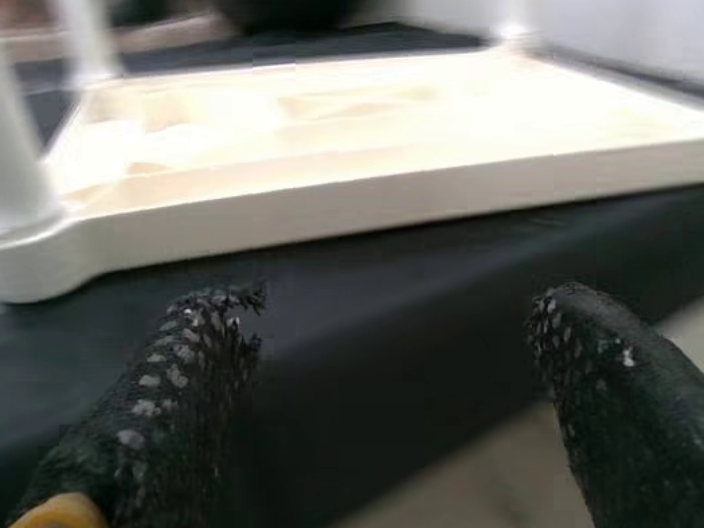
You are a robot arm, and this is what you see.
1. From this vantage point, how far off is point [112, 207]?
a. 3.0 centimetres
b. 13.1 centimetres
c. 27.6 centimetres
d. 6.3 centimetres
c. 27.6 centimetres
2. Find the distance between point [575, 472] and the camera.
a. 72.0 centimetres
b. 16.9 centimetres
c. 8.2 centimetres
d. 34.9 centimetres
c. 8.2 centimetres
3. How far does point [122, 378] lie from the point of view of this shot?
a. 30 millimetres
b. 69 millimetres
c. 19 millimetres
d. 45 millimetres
b. 69 millimetres
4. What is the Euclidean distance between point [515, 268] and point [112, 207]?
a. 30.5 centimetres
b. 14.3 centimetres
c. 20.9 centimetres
c. 20.9 centimetres
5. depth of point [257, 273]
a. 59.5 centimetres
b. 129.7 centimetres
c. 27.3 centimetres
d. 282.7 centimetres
c. 27.3 centimetres
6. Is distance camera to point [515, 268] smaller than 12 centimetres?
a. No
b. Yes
a. No
